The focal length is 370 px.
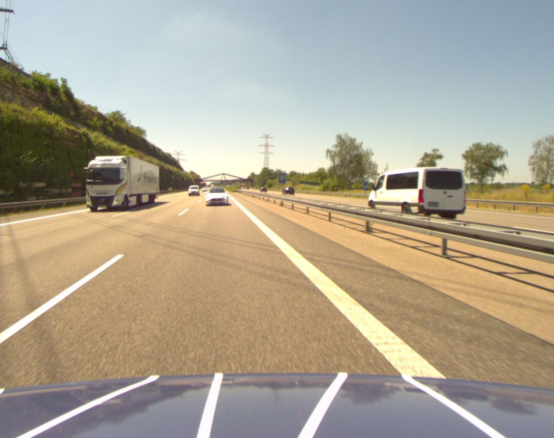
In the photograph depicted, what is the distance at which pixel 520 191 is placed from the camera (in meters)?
13.9

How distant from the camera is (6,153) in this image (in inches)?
1005

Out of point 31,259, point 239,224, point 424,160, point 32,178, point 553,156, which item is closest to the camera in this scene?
point 31,259

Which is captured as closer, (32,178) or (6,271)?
(6,271)

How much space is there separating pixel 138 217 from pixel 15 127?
711 inches

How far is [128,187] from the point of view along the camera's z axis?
25.1 metres

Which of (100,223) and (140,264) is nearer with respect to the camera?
(140,264)

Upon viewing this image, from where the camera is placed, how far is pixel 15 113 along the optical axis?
2693 cm

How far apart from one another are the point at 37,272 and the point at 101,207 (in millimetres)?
17967

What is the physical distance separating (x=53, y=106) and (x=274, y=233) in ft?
157

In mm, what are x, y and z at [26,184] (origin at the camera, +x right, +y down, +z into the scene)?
(-21313, -2822, 27801)

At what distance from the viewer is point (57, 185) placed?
33553mm

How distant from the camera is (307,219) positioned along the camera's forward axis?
17.3 m

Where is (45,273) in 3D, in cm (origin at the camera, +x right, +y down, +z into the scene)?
(-469, 111, 678)

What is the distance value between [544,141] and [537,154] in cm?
295

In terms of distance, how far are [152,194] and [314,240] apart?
27.6 metres

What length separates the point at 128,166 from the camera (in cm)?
2534

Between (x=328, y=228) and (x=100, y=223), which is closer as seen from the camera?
(x=328, y=228)

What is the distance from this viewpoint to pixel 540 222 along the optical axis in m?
20.7

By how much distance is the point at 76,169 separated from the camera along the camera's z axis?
127 feet

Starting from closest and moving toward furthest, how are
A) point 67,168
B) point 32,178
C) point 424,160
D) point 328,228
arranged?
point 328,228
point 32,178
point 67,168
point 424,160

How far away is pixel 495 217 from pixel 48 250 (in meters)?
14.2

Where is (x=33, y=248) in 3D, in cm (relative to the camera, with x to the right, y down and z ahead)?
(-696, 87, 947)
